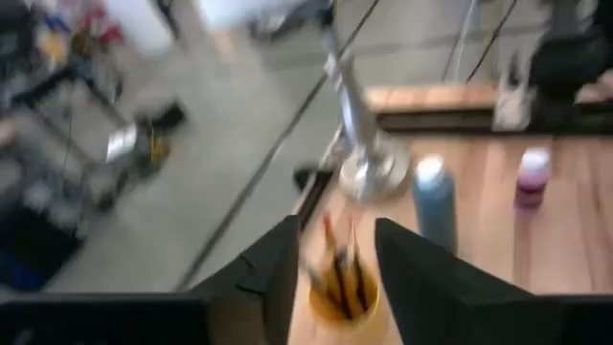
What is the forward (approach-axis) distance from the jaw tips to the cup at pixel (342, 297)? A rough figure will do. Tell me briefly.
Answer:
8 inches ahead.
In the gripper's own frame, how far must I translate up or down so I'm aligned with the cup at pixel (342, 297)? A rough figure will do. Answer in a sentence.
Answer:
Move the gripper 8 inches down.
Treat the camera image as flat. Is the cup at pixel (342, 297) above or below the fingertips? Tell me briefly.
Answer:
In the camera image, the cup at pixel (342, 297) is below the fingertips.
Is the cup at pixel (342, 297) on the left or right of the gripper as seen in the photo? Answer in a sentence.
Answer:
The answer is right.
